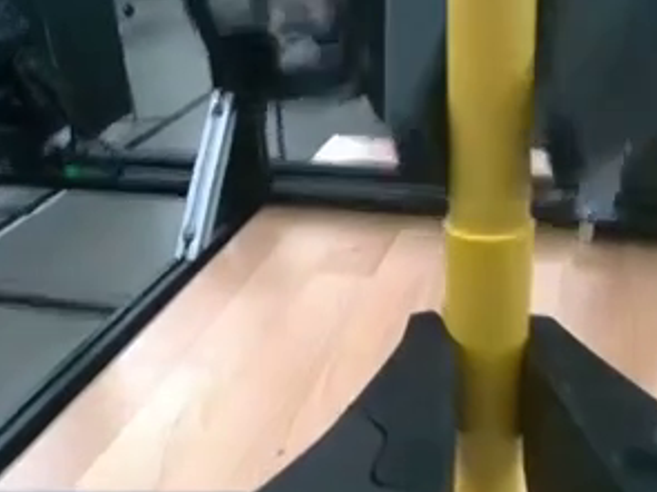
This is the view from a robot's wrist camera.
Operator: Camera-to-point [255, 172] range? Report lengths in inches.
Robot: 27
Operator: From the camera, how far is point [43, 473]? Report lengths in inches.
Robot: 15
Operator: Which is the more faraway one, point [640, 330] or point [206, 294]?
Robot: point [206, 294]
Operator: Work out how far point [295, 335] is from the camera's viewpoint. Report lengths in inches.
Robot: 20
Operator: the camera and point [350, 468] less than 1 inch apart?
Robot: no
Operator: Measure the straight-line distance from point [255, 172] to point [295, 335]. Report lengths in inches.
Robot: 9
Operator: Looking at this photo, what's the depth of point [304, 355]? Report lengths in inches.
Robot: 19
